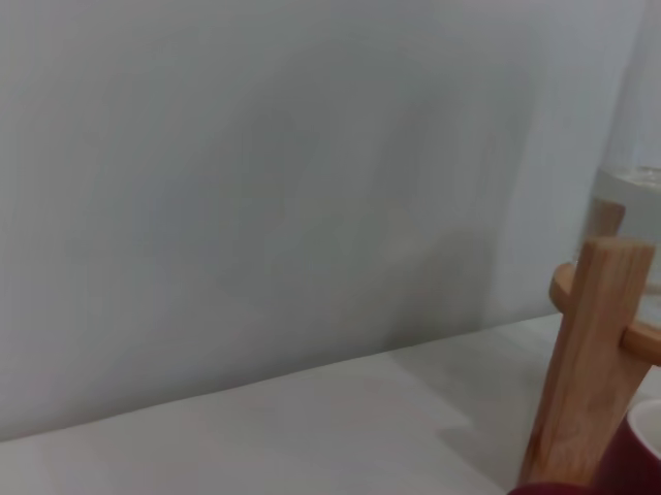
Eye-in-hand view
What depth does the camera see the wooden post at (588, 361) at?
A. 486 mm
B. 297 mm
B

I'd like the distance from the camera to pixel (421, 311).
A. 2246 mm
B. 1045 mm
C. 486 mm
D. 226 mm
C

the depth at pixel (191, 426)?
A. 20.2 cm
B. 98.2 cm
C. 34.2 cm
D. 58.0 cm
C

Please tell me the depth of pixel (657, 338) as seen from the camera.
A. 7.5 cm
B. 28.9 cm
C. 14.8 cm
B

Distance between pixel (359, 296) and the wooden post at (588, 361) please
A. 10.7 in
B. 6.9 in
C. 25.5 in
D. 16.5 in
B

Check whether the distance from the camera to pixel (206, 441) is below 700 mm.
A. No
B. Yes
B

